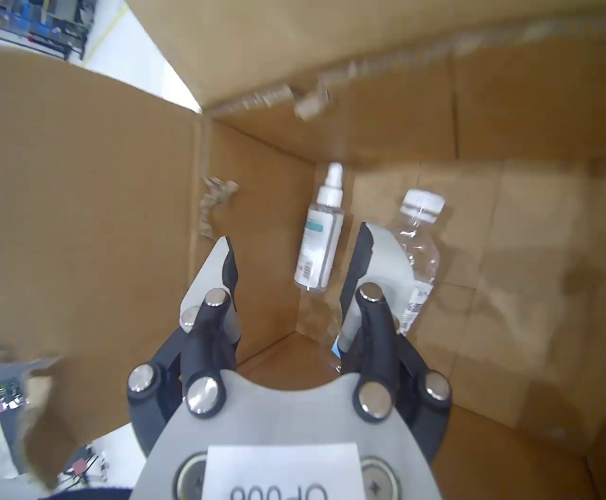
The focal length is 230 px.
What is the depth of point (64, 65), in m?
0.099
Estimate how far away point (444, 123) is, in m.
0.128
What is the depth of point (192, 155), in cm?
15.9
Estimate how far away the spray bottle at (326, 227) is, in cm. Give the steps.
Real size ≈ 4.0 cm
Edge pixels: (305, 223), (341, 230)
Apparent size = sqrt((341 - 305)^2 + (230 - 223)^2) = 37 px
Distance from the camera = focal length * real size / apparent size = 230 * 4.0 / 37 = 24.9 cm
